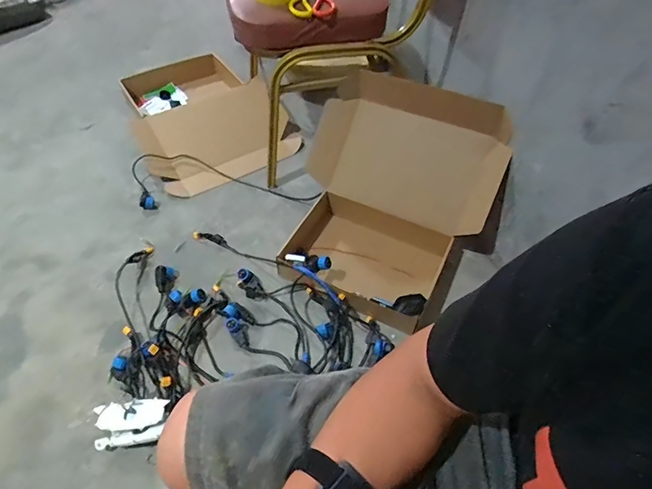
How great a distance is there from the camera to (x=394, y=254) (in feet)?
3.603

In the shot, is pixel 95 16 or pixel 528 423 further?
pixel 95 16

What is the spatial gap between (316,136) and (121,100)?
2.544ft

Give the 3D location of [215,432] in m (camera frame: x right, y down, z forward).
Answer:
(-0.108, 0.183, 0.411)

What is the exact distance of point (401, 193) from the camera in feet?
4.248

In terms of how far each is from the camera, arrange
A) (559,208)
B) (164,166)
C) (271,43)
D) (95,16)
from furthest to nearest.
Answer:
(95,16), (164,166), (271,43), (559,208)

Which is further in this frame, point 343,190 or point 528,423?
point 343,190

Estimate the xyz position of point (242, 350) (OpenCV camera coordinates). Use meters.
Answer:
(-0.180, 0.229, 0.906)

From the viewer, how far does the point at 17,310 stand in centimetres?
93.1

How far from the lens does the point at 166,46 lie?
1.712 metres

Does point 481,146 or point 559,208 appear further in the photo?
point 481,146

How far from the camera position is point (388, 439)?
1.257 feet

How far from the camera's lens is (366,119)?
1.145m

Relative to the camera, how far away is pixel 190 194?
48.84 inches

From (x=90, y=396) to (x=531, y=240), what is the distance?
1.013 metres

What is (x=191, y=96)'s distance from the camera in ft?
5.093

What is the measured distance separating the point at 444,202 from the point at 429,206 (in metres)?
0.061

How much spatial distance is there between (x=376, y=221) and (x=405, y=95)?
0.320 metres

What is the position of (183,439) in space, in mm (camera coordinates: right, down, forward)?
(-140, 192, 415)

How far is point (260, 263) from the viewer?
1074 millimetres

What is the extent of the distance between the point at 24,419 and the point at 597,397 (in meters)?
0.950

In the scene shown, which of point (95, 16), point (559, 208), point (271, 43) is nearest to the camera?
point (559, 208)

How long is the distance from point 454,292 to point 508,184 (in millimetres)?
282
